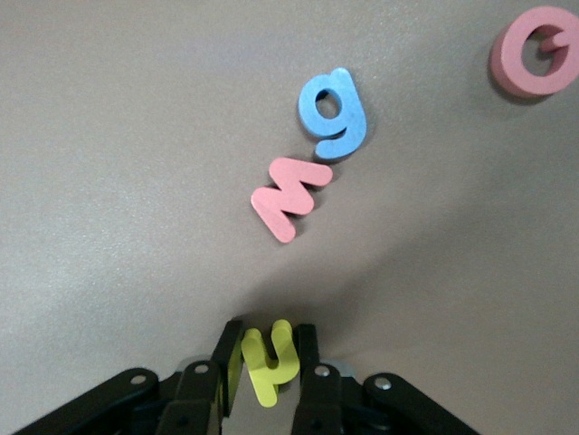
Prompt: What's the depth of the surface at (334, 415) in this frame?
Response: Roughly 89 mm

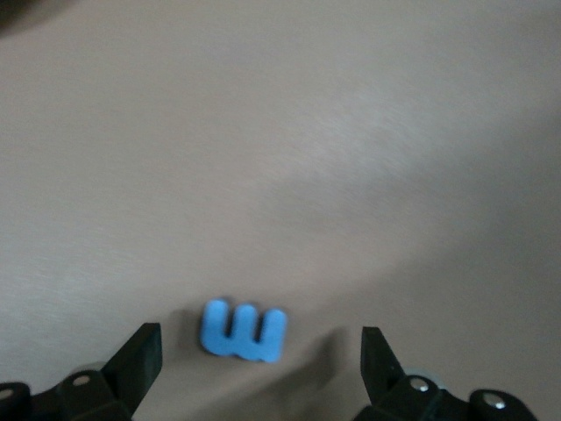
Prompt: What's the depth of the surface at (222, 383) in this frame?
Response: Roughly 160 mm

